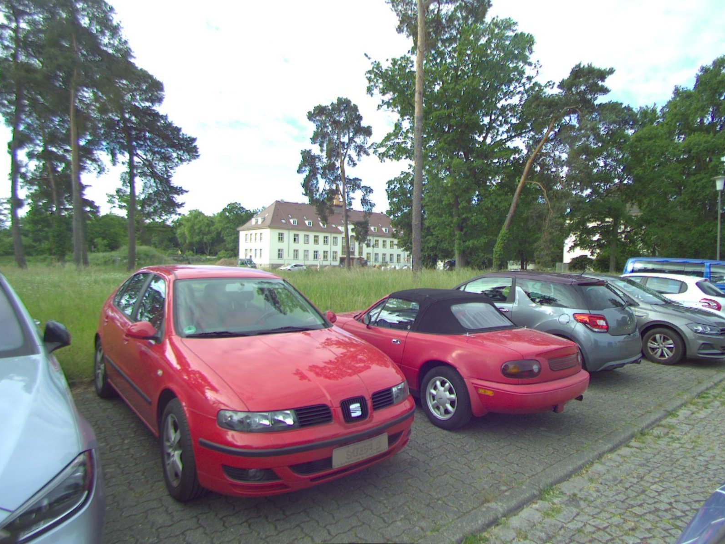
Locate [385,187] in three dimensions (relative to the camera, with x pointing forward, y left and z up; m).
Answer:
(76.32, -4.04, 13.84)

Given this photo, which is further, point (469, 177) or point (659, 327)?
point (469, 177)

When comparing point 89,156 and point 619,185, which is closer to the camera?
point 89,156

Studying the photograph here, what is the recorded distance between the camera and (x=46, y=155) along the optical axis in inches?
1534

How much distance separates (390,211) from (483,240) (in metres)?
32.4

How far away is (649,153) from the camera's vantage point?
5676 cm

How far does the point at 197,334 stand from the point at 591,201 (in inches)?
2035

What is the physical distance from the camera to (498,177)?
1788 inches

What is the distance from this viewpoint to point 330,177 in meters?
55.2

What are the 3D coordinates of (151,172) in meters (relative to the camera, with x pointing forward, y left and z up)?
(43.91, 20.50, 9.31)

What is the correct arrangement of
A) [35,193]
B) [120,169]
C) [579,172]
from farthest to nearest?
[35,193], [579,172], [120,169]

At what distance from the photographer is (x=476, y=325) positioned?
5.17 m

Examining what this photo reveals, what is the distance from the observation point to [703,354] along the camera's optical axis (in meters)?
7.23

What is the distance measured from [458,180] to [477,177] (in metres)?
4.80

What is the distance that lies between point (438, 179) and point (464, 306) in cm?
4270

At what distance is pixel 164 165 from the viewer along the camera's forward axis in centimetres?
4373

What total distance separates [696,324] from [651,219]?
163 feet

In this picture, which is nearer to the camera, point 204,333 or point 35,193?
point 204,333

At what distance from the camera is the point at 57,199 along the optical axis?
4234 centimetres

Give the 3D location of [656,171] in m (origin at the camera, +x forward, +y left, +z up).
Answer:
(49.25, -32.56, 10.77)

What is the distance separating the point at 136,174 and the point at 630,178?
5282 centimetres

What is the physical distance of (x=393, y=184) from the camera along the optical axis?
75929mm

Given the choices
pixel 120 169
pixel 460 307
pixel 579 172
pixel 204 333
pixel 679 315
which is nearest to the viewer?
pixel 460 307
